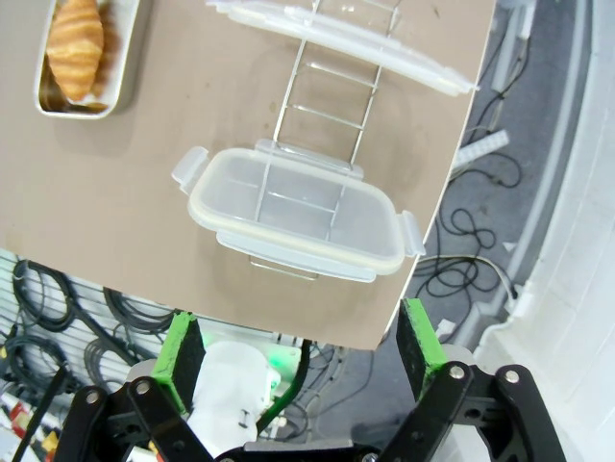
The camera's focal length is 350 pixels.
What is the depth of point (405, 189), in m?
0.41
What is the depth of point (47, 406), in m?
0.52
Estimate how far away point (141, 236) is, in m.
0.42
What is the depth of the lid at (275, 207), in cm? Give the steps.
Physical size ≈ 22.6 cm
Opposite edges: (177, 180), (423, 249)
Size in the image = sqrt((423 - 177)^2 + (249 - 180)^2) = 255 px
Depth = focal length * physical size / size in the image = 350 * 22.6 / 255 = 31.0 cm
